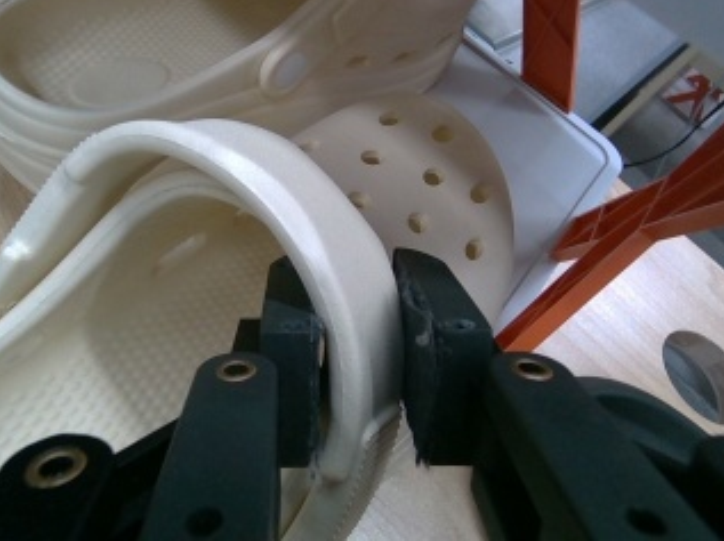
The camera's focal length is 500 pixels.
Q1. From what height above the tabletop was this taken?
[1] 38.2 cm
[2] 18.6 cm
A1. [2] 18.6 cm

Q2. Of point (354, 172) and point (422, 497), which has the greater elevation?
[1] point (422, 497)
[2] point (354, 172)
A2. [2] point (354, 172)

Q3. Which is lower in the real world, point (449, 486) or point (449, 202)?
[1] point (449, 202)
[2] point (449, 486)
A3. [2] point (449, 486)

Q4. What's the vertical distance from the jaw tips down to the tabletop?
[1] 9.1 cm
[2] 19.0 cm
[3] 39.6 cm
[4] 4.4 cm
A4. [1] 9.1 cm

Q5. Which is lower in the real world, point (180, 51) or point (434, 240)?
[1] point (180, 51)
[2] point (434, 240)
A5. [1] point (180, 51)

